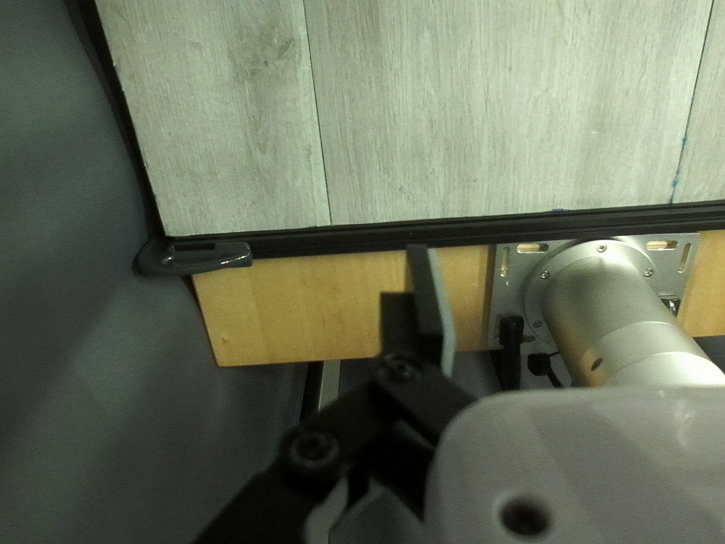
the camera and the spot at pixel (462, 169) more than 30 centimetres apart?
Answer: yep
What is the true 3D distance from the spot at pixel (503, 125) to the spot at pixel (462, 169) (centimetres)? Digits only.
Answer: 4.9
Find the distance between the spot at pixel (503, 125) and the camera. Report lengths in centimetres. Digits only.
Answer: 45.1
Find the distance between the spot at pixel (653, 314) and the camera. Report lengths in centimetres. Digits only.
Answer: 39.8
